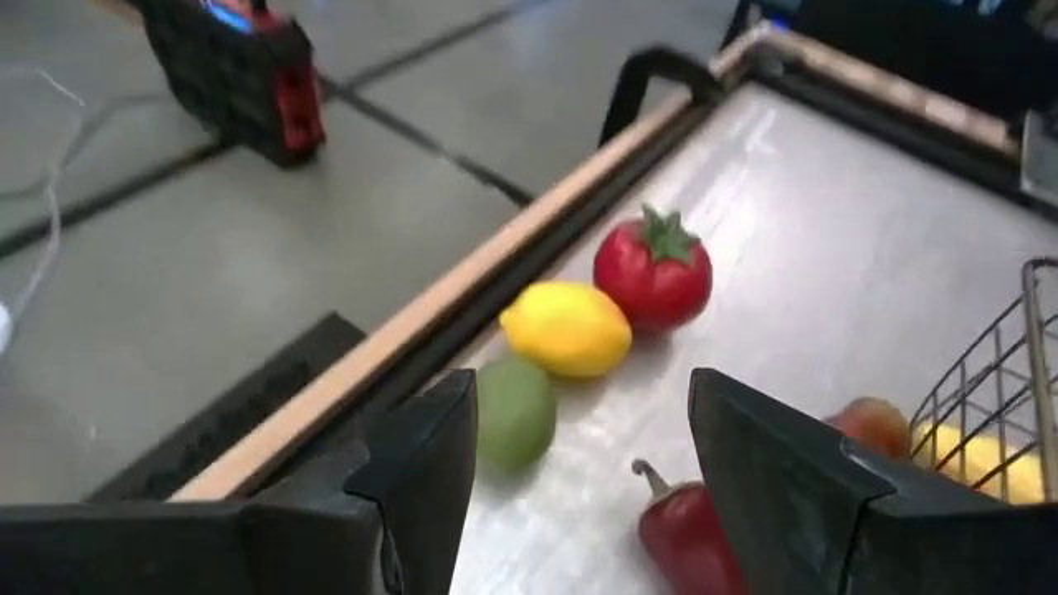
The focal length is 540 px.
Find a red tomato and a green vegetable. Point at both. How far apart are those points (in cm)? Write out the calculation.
Red tomato: at (652, 258), depth ≈ 29.5 cm
Green vegetable: at (516, 395), depth ≈ 25.3 cm
Offset across the image ≈ 10.0 cm
Depth offset = 29.5 − 25.3 = 4.2 cm
Straight-line distance = √(offset across the image² + depth offset²) = √(10.0² + 4.2²) = 10.8 cm
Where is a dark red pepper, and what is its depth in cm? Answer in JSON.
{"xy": [681, 531], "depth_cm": 22.9}
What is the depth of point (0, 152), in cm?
145.6
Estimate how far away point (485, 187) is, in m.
1.703
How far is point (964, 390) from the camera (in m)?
0.340
